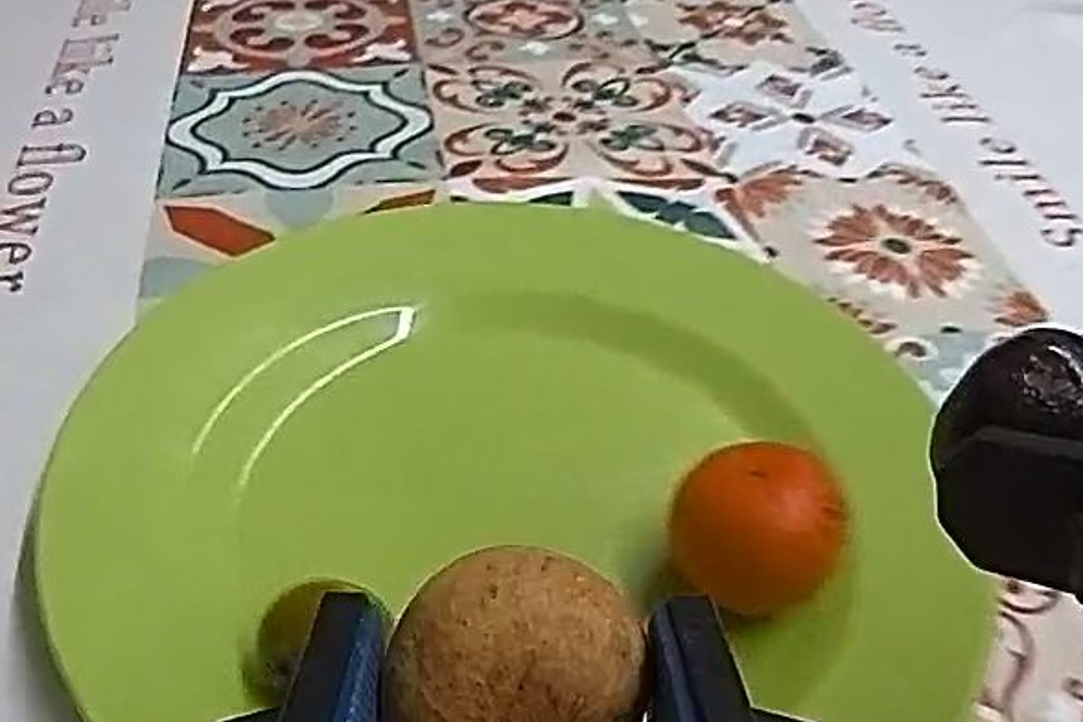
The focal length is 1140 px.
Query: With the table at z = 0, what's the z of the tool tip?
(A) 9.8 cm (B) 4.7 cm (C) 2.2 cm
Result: (A) 9.8 cm
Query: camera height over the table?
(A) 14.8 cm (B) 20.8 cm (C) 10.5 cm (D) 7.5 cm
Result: (B) 20.8 cm
